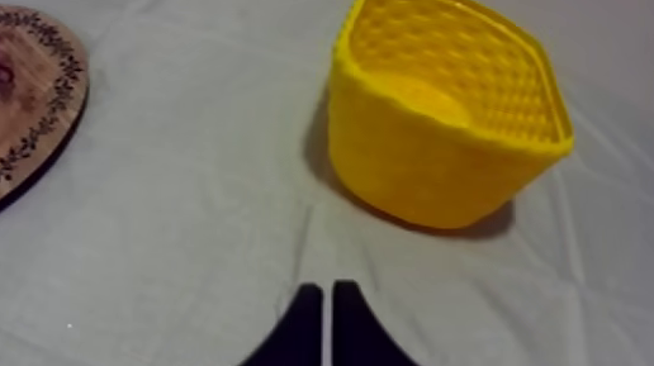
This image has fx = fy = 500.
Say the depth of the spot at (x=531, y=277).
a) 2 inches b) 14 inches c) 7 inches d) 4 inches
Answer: b)
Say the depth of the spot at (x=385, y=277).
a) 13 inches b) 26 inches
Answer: a)
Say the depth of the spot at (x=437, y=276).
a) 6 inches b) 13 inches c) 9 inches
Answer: b)
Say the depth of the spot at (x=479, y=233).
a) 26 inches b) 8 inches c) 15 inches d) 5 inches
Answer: c)
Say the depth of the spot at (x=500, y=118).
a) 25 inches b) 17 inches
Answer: b)
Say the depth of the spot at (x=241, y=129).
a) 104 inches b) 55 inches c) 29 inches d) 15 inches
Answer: d)
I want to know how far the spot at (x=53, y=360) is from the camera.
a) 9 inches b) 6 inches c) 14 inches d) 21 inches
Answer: a)
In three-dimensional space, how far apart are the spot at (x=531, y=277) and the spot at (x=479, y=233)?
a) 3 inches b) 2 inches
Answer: b)
